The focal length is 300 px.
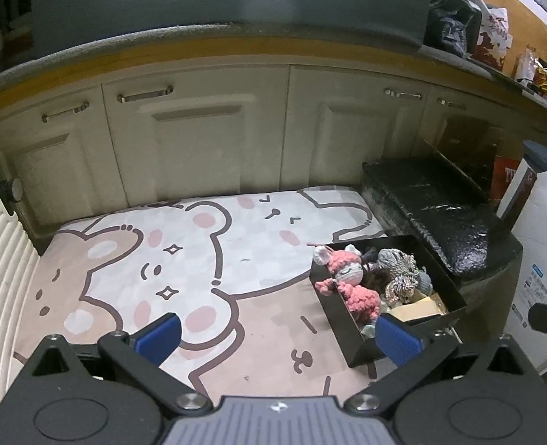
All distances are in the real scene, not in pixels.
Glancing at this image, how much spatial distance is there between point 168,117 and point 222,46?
6.68 inches

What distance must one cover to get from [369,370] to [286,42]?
528 mm

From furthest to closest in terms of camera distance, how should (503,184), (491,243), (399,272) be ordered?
1. (503,184)
2. (491,243)
3. (399,272)

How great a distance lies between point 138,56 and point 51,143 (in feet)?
0.848

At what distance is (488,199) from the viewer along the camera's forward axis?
556 millimetres

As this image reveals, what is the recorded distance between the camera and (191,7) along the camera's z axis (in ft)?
1.172

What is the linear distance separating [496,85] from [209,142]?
75.7cm

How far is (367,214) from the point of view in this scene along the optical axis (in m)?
0.637

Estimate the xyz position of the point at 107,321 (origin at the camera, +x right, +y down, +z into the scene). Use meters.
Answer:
(-0.260, 0.148, 0.384)

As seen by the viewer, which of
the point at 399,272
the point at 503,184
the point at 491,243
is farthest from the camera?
the point at 503,184

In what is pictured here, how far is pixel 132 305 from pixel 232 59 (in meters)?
0.443

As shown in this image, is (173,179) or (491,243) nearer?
(491,243)

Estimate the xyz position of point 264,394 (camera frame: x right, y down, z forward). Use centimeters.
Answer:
(-1.2, 21.2, 31.9)

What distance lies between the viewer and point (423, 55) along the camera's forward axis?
1.583 feet

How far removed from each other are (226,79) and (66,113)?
31.5 centimetres

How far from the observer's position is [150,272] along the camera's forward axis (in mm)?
469

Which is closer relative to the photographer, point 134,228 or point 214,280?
point 214,280

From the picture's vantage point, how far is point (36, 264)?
47.1 cm

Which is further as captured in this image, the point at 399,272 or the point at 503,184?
the point at 503,184

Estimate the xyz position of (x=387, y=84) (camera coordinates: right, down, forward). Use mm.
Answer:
(244, -306, 557)

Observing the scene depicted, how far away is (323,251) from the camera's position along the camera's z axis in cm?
40.1

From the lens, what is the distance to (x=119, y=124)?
1.594 feet

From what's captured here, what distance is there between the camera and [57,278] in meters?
0.444
